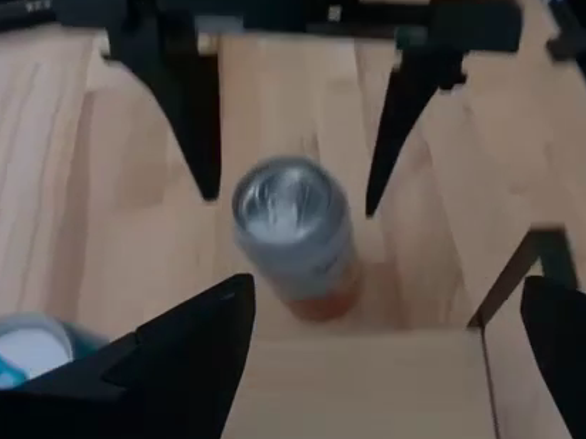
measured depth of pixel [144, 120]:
46 centimetres
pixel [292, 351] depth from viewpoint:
28 centimetres
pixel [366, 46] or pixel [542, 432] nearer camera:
pixel [542, 432]
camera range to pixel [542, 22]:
42 centimetres
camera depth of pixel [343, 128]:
41 centimetres
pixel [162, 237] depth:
40 centimetres
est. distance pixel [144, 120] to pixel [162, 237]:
14 centimetres
